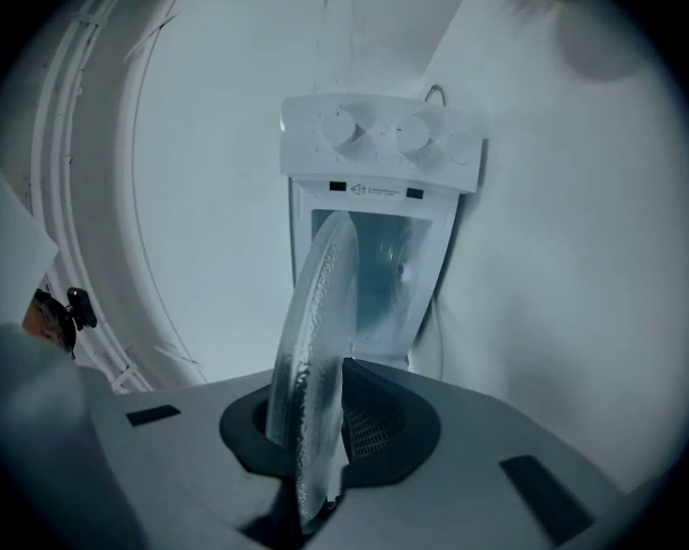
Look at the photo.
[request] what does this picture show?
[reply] a wide-angle view of a gripper holding a clear glass disc in front of the open cavity of a white appliance with knobs.
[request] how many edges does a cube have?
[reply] twelve edges
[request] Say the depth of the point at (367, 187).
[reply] The depth of the point at (367, 187) is 19.6cm.
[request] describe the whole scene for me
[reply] a grey gripper with a dark opening is holding a clear, ridged glass disc on its edge in front of a small white appliance with two knobs, which looks like a microwave. the appliance is against plain pale walls, with white pipes or rails curving along the left side. part of a person's head and a small black device can be seen at the left edge.
